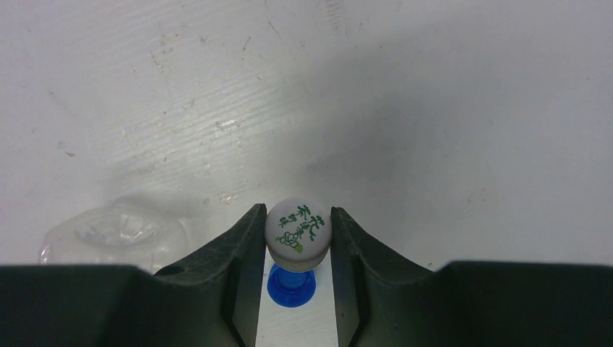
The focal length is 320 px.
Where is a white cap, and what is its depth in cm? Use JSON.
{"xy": [298, 224], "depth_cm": 12.8}
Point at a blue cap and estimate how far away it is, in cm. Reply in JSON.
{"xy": [292, 285], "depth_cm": 20.3}
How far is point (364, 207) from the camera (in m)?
0.198
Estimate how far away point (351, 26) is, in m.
0.175
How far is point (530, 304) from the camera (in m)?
0.031
